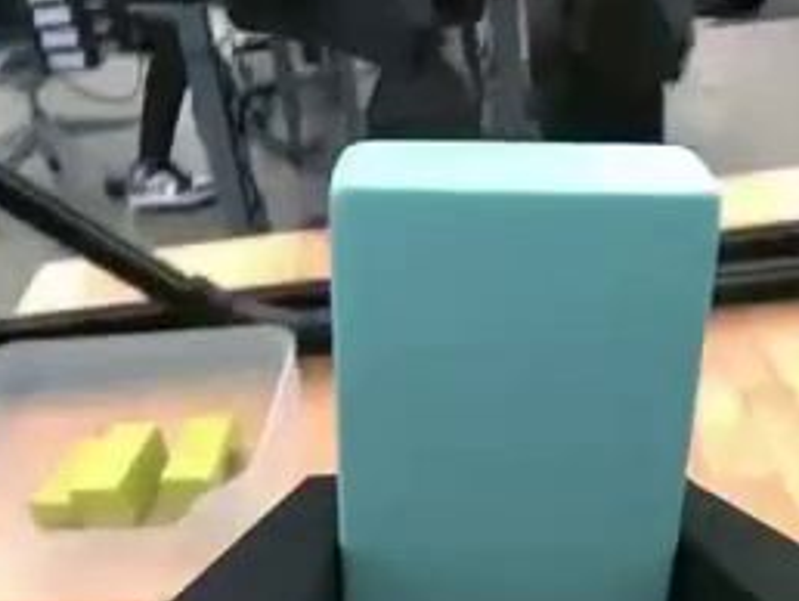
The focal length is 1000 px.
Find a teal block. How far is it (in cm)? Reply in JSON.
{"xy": [518, 249], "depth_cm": 8.0}
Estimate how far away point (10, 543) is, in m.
0.50
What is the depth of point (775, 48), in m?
3.34
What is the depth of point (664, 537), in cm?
8.7
